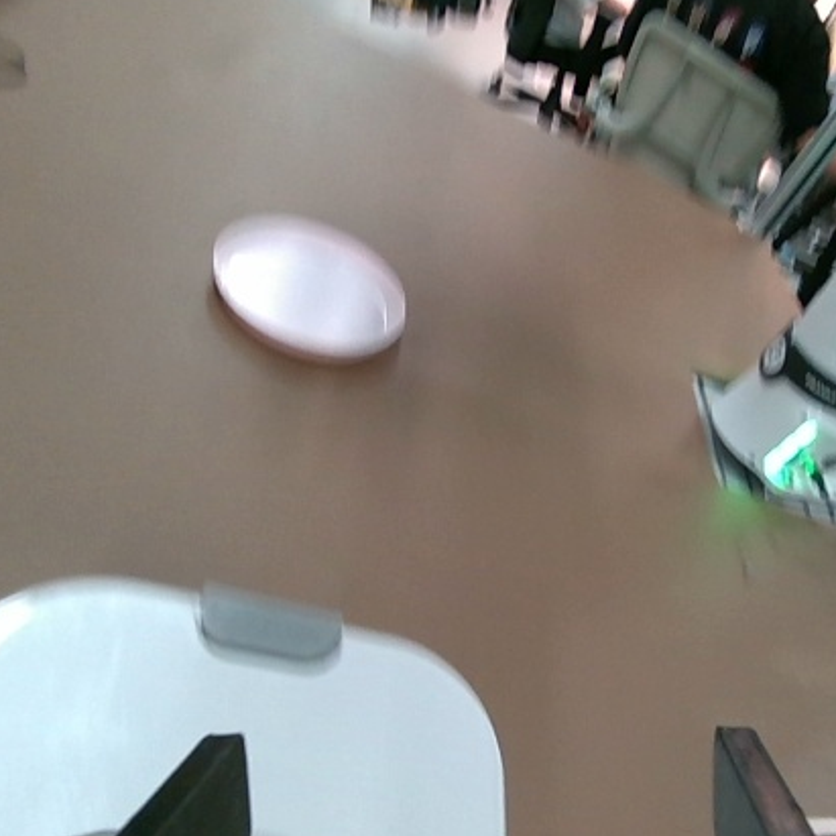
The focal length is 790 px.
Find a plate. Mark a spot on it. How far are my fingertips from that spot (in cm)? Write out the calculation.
Where the fingertips would meet: pixel (485, 744), depth ≈ 16.4 cm
Plate: pixel (318, 295), depth ≈ 77.7 cm
Forward = object depth - fingertip depth = 77.7 - 16.4 = 61.3 cm
Right of the fingertips ≈ -20.4 cm
Down from the fingertips ≈ -21.1 cm
Total distance = √(forward² + right² + down²) = √(61.3² + (-20.4)² + (-21.1)²) = 68.0 cm
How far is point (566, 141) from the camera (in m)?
1.427
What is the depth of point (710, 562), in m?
0.796
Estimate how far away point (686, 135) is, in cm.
208.6
